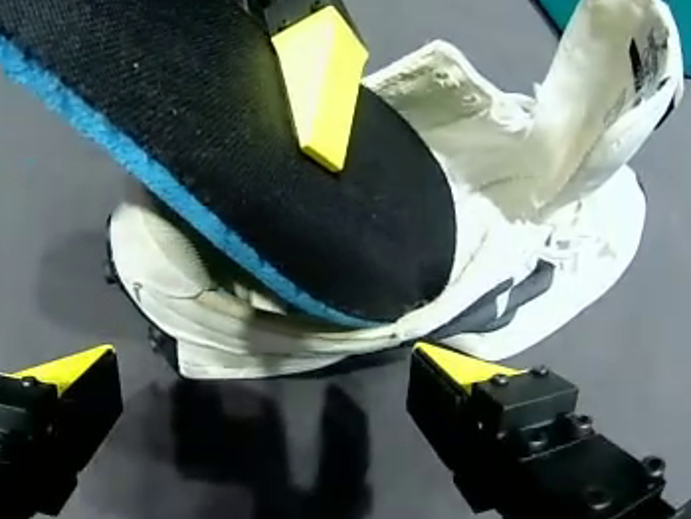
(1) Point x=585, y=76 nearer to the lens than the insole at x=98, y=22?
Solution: No
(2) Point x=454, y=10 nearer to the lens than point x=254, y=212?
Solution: No
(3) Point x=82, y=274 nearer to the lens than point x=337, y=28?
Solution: No
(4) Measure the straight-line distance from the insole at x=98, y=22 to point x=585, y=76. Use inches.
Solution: About 6.4 inches
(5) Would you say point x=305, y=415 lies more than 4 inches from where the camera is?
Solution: Yes
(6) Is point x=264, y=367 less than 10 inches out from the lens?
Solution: Yes
